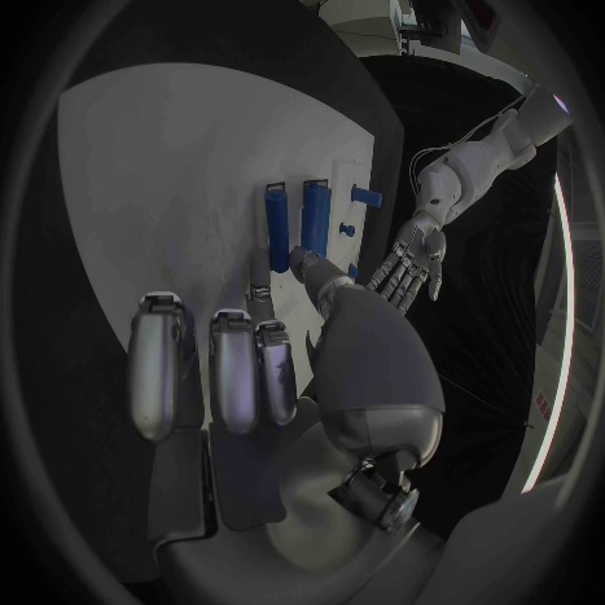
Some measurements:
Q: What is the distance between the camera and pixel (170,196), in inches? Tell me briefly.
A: About 3.1 inches from the camera.
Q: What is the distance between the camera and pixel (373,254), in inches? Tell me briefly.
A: About 20.5 inches from the camera.
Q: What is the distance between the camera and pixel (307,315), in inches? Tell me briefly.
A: About 10.6 inches from the camera.
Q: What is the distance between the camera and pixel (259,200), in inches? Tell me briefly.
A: About 5.3 inches from the camera.
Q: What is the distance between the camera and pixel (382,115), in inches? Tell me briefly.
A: About 11.4 inches from the camera.
